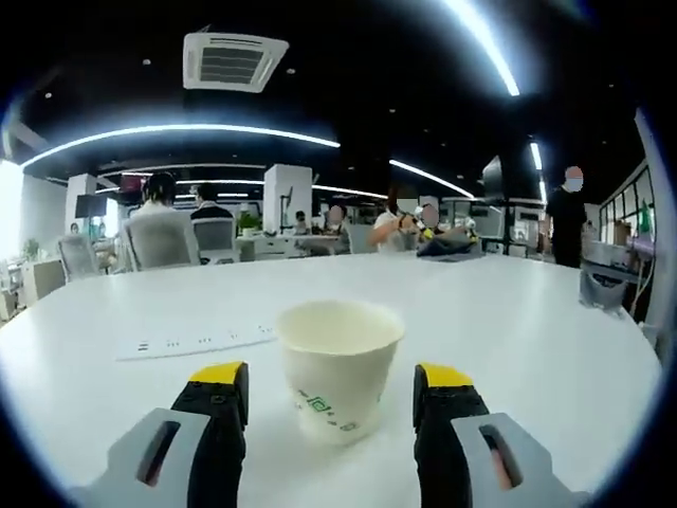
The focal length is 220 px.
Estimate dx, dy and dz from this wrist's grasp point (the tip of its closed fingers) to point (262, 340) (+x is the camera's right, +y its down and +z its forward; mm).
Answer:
(-88, 40, 127)

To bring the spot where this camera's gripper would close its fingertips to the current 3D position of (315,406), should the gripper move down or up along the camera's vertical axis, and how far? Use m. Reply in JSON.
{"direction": "down", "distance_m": 0.026}

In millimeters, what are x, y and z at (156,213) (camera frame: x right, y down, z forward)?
(-830, -239, 756)

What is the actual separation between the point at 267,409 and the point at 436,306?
1.090ft

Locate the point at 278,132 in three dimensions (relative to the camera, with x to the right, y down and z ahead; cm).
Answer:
(-94.9, -214.4, 308.4)

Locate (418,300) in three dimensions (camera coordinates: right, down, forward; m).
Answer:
(0.156, 0.067, 0.410)

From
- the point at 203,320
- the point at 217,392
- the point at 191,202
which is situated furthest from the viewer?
the point at 191,202

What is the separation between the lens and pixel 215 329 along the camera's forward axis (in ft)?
0.866

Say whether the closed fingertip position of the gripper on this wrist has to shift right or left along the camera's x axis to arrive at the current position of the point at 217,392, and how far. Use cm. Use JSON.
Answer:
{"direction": "left", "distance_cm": 4.7}

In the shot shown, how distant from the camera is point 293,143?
3.723 meters

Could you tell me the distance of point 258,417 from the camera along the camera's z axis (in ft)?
0.428

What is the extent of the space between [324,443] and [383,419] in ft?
0.159

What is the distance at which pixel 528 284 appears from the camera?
0.502 meters

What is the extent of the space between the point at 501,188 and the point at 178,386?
6.342ft

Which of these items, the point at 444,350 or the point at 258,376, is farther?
the point at 444,350

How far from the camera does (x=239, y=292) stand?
1.415 feet

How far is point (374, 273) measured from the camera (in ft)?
2.119

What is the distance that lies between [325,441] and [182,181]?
605.4 cm

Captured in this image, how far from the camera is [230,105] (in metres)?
2.181

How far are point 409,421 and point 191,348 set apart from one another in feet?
0.778

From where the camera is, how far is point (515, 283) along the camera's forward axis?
0.521 meters

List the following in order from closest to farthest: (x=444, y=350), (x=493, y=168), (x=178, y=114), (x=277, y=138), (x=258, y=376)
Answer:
(x=258, y=376)
(x=444, y=350)
(x=493, y=168)
(x=178, y=114)
(x=277, y=138)

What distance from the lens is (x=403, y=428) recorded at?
12.5 cm

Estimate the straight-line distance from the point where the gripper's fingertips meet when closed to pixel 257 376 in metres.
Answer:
0.106

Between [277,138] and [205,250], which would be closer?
[205,250]

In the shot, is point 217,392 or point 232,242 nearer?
point 217,392

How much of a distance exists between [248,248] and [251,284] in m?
1.879
